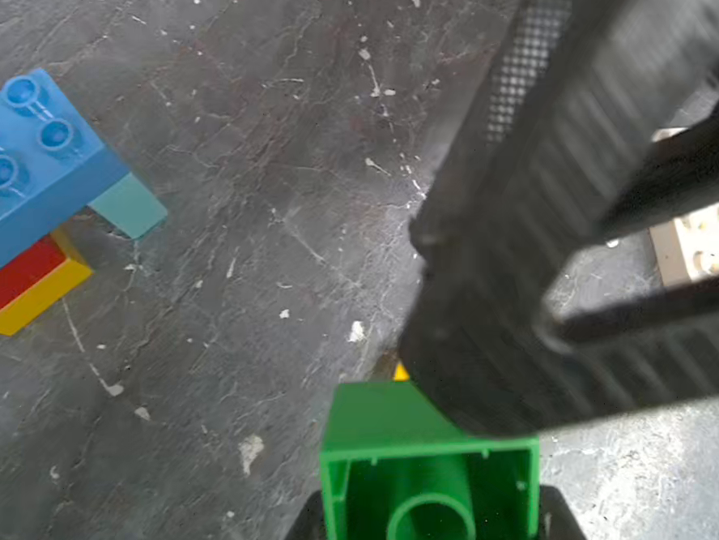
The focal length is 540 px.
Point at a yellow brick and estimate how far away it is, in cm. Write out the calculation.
Location: (71, 272)
Edges: (9, 335), (75, 249)
Size in pixels = sqrt((75 - 9)^2 + (335 - 249)^2) = 108 px
Real size: about 3.8 cm
Distance from the camera = focal length * real size / size in pixels = 540 * 3.8 / 108 = 19.0 cm
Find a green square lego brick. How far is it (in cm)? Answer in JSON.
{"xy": [427, 495], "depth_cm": 8.1}
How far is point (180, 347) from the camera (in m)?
0.19
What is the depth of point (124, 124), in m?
0.21
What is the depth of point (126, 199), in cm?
18.0
